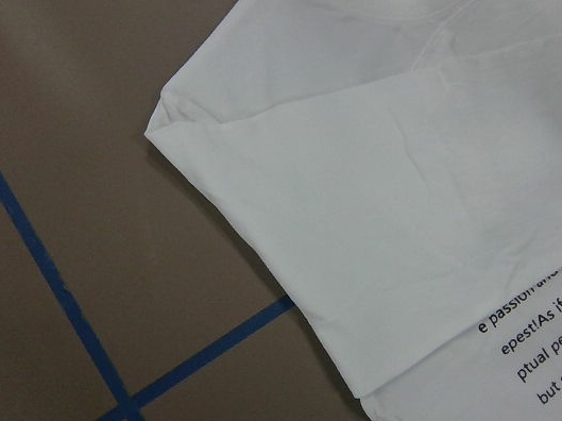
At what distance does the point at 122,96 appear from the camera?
0.378 m

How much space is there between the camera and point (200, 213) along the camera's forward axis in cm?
36.4

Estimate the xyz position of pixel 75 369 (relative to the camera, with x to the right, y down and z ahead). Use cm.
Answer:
(-13.9, 10.8, 33.2)

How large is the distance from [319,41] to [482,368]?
27.7 cm

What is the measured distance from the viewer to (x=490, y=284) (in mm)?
361

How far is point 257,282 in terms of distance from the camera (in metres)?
0.356

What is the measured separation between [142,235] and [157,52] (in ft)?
0.475

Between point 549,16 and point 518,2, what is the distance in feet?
0.094

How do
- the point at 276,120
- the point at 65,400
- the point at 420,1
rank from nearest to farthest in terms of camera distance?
the point at 65,400
the point at 276,120
the point at 420,1

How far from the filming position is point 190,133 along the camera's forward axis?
1.230 feet

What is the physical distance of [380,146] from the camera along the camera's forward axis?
383 millimetres

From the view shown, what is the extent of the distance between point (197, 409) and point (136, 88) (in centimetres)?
23.9

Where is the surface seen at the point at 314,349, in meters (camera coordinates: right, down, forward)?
(0.024, 0.099, 0.348)

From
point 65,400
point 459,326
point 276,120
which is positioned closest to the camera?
point 65,400

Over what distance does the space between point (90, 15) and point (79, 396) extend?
0.284 metres

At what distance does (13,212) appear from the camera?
352 mm

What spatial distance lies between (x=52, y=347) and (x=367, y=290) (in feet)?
0.726

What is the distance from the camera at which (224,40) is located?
39.5 centimetres

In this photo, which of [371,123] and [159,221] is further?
[371,123]

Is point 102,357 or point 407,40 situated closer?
point 102,357

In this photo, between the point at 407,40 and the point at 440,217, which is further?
the point at 407,40

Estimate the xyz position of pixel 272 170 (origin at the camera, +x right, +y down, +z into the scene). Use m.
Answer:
(-0.006, -0.030, 0.373)

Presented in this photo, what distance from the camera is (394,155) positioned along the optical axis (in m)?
0.382
